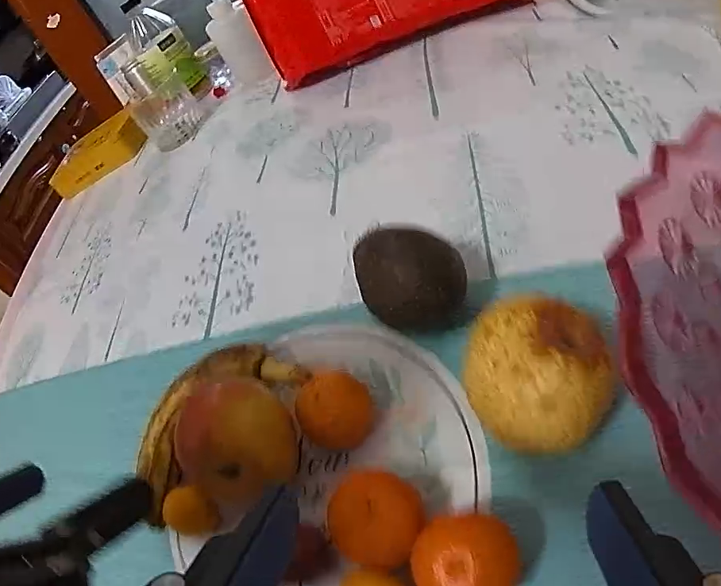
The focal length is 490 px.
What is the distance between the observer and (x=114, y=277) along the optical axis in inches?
18.30

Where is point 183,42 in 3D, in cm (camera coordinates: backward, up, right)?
(-60.6, 36.5, -26.6)

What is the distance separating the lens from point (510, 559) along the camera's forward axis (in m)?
0.164

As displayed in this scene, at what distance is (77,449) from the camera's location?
0.350 m

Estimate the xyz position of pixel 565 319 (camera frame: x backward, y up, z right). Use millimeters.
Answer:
(-190, -10, 85)

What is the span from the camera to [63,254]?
0.575 metres

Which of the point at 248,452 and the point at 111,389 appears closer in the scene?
the point at 248,452

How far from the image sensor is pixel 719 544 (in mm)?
147

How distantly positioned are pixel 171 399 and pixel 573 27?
495 mm

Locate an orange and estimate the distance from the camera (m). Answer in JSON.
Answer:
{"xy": [464, 562], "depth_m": 0.165}

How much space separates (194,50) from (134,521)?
26.59 inches

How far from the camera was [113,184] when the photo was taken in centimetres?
62.3

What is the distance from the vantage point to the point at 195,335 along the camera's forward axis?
1.166 ft

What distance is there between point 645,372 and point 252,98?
0.562m

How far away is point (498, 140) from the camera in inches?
13.64

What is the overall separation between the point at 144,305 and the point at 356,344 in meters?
0.229

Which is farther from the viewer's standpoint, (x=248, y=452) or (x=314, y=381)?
(x=314, y=381)

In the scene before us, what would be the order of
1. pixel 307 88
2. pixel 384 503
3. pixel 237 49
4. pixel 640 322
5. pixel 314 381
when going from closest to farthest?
pixel 640 322
pixel 384 503
pixel 314 381
pixel 307 88
pixel 237 49
